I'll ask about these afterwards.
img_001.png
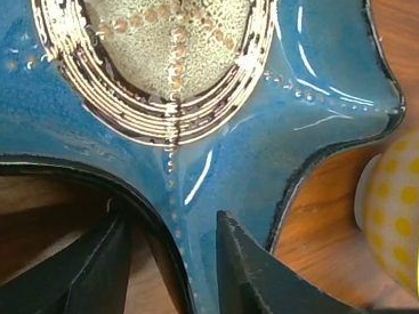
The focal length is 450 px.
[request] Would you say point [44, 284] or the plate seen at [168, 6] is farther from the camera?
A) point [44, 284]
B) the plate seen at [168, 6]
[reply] B) the plate seen at [168, 6]
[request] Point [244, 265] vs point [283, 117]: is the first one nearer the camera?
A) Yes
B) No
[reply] A) Yes
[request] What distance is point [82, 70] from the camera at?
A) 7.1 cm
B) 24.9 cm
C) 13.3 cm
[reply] C) 13.3 cm
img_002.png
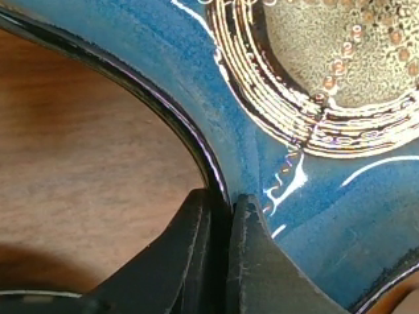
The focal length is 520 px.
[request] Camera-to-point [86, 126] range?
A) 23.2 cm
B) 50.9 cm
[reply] A) 23.2 cm
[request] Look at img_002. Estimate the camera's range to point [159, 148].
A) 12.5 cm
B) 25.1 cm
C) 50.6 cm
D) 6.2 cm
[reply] B) 25.1 cm
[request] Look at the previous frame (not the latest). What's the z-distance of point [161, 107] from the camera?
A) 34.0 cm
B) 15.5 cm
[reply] B) 15.5 cm
